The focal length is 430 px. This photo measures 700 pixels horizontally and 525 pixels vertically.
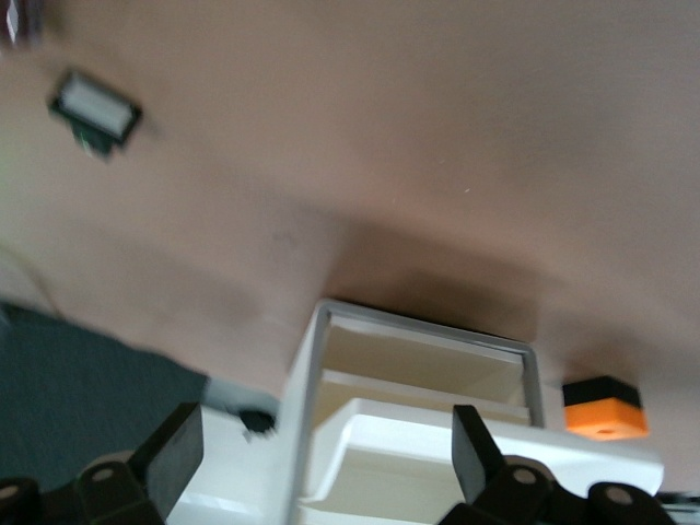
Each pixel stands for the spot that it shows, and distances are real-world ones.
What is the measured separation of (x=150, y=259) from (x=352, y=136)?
31.8 cm

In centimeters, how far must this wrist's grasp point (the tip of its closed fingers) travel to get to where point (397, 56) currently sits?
20.6

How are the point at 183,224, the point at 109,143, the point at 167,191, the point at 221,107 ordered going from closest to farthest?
1. the point at 221,107
2. the point at 109,143
3. the point at 167,191
4. the point at 183,224

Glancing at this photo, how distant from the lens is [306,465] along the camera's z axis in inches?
15.66

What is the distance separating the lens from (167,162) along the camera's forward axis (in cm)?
35.1

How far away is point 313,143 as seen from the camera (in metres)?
0.311

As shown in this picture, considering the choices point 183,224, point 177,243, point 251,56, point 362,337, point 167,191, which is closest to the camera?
point 251,56

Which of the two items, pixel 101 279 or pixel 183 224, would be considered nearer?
pixel 183 224

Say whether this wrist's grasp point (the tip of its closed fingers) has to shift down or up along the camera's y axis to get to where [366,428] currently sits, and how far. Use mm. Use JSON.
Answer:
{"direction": "down", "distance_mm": 52}

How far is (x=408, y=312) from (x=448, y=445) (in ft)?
0.651

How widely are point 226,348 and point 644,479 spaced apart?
575 mm

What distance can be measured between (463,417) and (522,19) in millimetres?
203

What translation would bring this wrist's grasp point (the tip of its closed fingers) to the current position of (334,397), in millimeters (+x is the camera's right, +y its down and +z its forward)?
(-11, 79, 295)

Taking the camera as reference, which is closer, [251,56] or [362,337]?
[251,56]

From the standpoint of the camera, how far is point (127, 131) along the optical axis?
0.297 m

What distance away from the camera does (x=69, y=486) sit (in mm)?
106

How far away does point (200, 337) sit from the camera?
26.77 inches

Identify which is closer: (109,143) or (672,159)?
(672,159)

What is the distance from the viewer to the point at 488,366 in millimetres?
543

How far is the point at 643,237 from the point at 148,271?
1.707 ft

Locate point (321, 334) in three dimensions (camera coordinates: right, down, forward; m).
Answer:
(-0.036, 0.074, 0.469)

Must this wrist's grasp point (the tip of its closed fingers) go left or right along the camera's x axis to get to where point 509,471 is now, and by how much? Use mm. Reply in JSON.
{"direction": "right", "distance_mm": 50}

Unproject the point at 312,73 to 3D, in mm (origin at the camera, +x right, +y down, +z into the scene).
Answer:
(-26, -121, 264)

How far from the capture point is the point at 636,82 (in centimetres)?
23.8

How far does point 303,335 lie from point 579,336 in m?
0.357

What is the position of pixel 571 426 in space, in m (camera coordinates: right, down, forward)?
(0.313, 0.228, 0.603)

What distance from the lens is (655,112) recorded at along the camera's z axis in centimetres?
25.1
